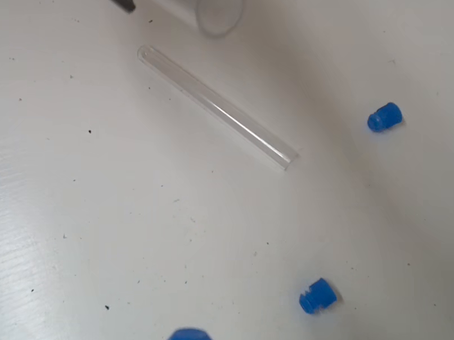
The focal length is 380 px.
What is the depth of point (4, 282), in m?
0.260
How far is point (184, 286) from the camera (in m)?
0.259
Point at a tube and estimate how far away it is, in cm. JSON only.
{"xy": [274, 147], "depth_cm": 29.2}
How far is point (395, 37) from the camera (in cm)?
32.8
